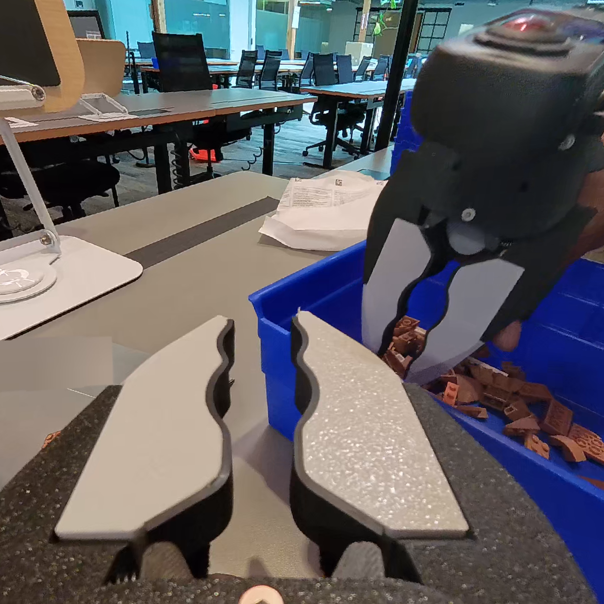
I'd like the distance from the camera to the grey counter located at (183, 245).
It's roughly 49.8 centimetres from the lens.
How far is the spot at (320, 81) from where the picture was taken?
About 475.4 centimetres from the camera.
How far away from the viewer does the spot at (60, 453) sit?
Looks like 6.9 centimetres.
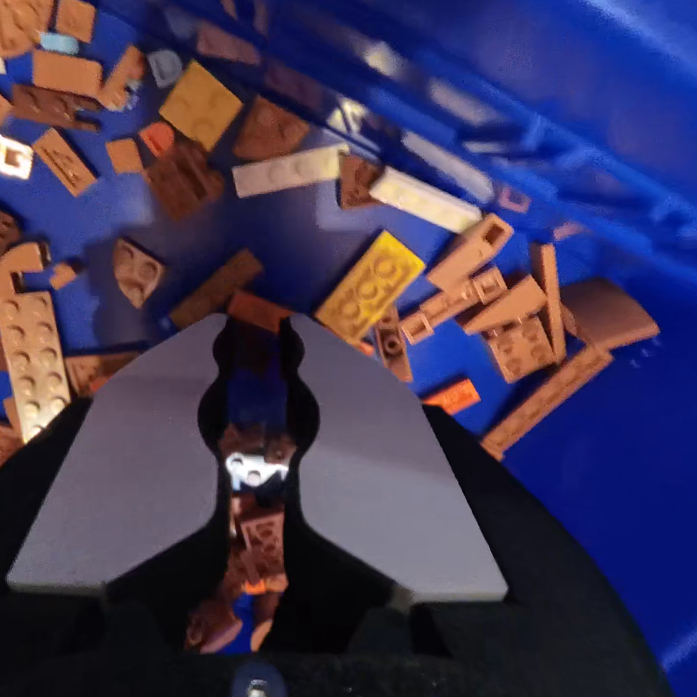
I'd like the distance from the camera to the blue bin located at (499, 31).
It's roughly 5.5 centimetres from the lens.
How far is the spot at (83, 11) from where the picture was taken?
About 11.0 centimetres from the camera.
How far away from the viewer does the spot at (9, 215) sit?
Looks like 12.3 centimetres.
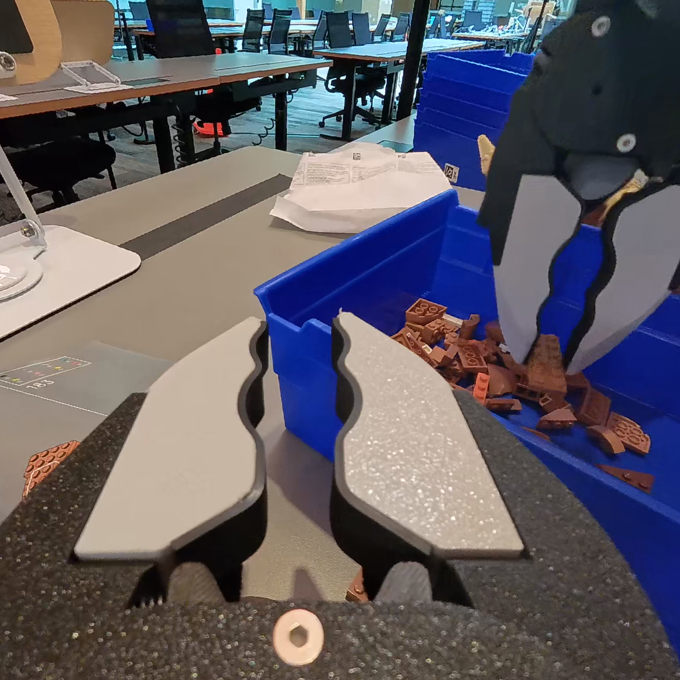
I'd like the distance from the camera to the spot at (665, 428).
It's roughly 29.3 centimetres from the lens.
How far is the spot at (490, 94) from where the picture was taken?
About 77.5 centimetres from the camera.
How far away from the viewer does the spot at (635, 244) sit?
Looks like 19.0 centimetres.
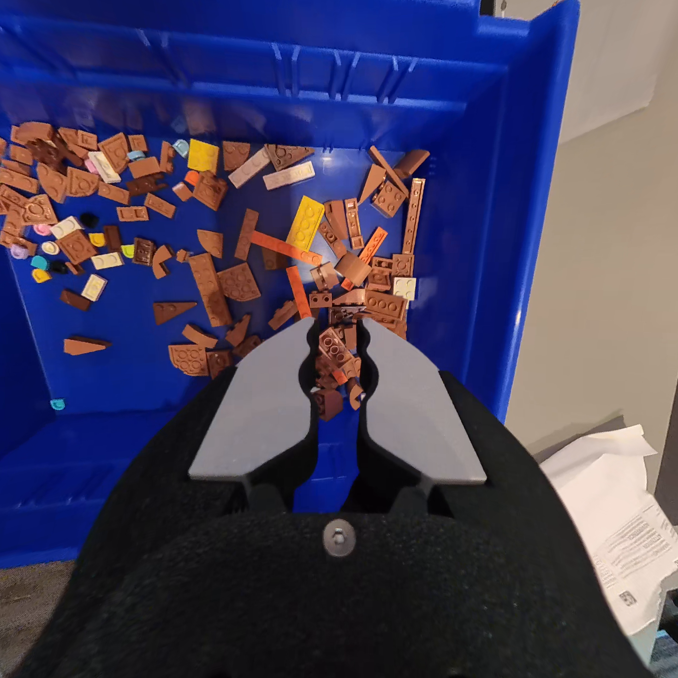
I'd like the distance from the camera to the bin located at (488, 256).
It's roughly 13.6 centimetres from the lens.
How far is the spot at (320, 390) from where the picture was taken?
About 21.4 centimetres from the camera.
How far away from the viewer does the spot at (568, 435) sit?
Looks like 28.0 centimetres.
